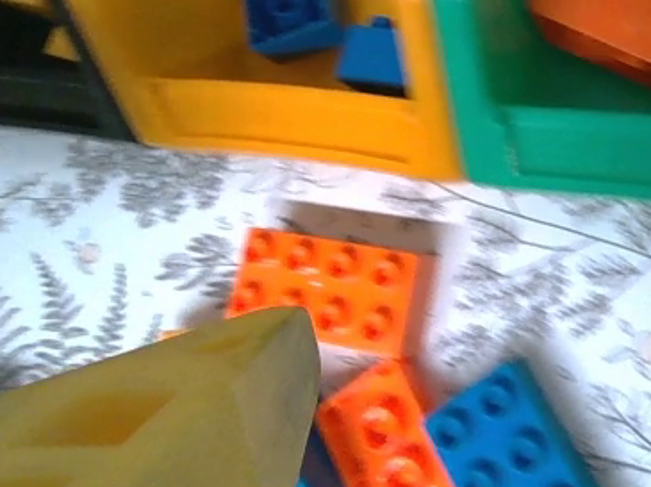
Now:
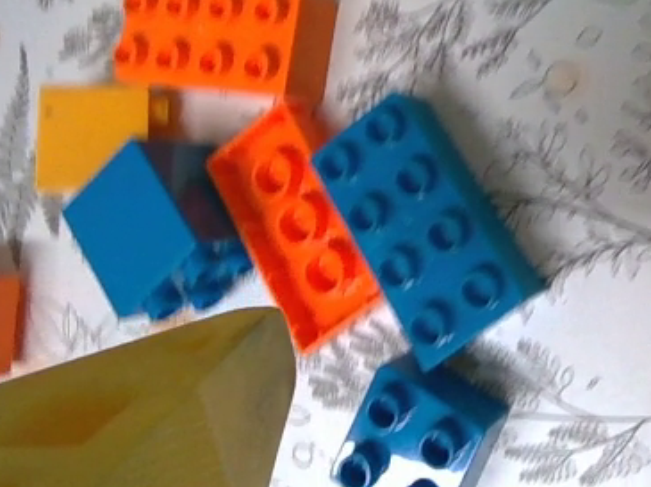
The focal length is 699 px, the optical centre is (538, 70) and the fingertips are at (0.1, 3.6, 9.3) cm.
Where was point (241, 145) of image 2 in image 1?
[349, 395]
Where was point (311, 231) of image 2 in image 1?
[415, 485]
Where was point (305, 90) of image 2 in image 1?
[410, 341]
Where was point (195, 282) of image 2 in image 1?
out of view
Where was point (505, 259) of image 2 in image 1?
out of view
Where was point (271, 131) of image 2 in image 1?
[379, 383]
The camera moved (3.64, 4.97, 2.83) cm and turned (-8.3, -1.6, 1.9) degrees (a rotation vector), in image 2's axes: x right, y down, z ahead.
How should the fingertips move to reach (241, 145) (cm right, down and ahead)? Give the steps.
In image 1: (349, 395)
Lens distortion: small
With the camera's turn undone = (349, 395) rotated by (8.3, 1.6, -1.9) degrees = (388, 282)
Parallax in x = 388 - 241 = 147 px
Pixels from centre = 388 - 538 = -150 px
Depth = (focal length * move right - pixels from centre * move ahead) / parallax = (699 * 3.64 - (-150) * 2.83) / 147 = (2544.36 - (-424.5)) / 147 = 2968.86 / 147 = 20.2 cm
Right of the camera = (x - centre x) * depth / focal length = (241 - 538) * 20.2 / 699 = -8.6 cm
Down from the camera = (y - centre y) * depth / focal length = (145 - 70) * 20.2 / 699 = 2.2 cm
From the fingertips = (right, down, depth) - fingertips = (-8.6, 2.2, 20.2) - (0.1, 3.6, 9.3) = (-8.7, -1.4, 10.9) cm
Between the fingers? no
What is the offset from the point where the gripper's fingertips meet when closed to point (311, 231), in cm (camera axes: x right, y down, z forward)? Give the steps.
In image 1: (415, 485)
Lens distortion: small
With the camera's turn undone = (415, 485) rotated by (8.3, 1.6, -1.9) degrees = (454, 360)
Parallax in x = 454 - 311 = 143 px
Pixels from centre = 454 - 538 = -84 px
Depth = (focal length * move right - pixels from centre * move ahead) / parallax = (699 * 3.64 - (-84) * 2.83) / 143 = (2544.36 - (-237.72)) / 143 = 2782.08 / 143 = 19.5 cm
Right of the camera = (x - centre x) * depth / focal length = (311 - 538) * 19.5 / 699 = -6.3 cm
Down from the camera = (y - centre y) * depth / focal length = (231 - 70) * 19.5 / 699 = 4.5 cm
From the fingertips = (right, down, depth) - fingertips = (-6.3, 4.5, 19.5) - (0.1, 3.6, 9.3) = (-6.4, 0.9, 10.2) cm
Between the fingers? no
